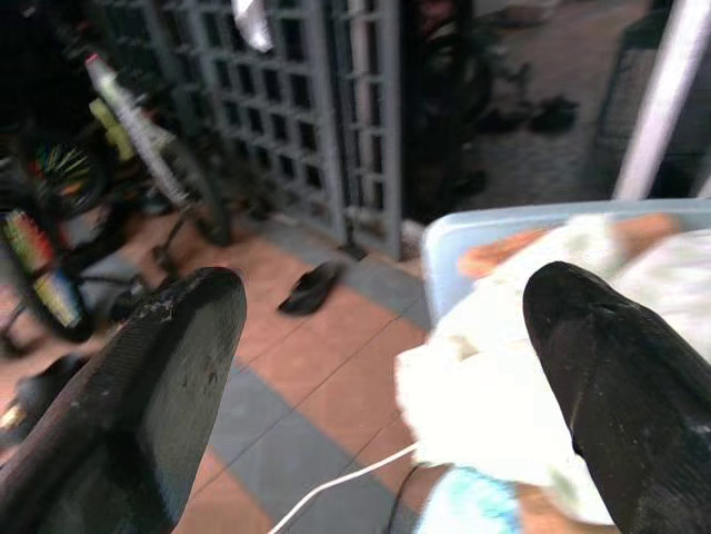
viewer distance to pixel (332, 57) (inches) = 44.4
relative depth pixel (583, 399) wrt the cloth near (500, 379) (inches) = -7.6
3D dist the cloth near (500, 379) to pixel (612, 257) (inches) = 4.7
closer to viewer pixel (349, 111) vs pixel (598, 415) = pixel (598, 415)
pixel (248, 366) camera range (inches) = 44.5
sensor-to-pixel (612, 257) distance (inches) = 12.0
